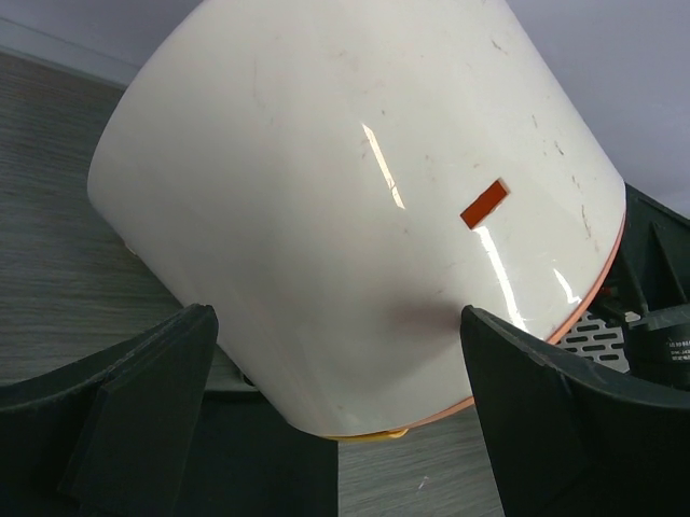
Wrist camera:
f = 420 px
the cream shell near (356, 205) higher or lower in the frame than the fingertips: higher
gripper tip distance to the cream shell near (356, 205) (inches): 1.5
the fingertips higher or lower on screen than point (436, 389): higher
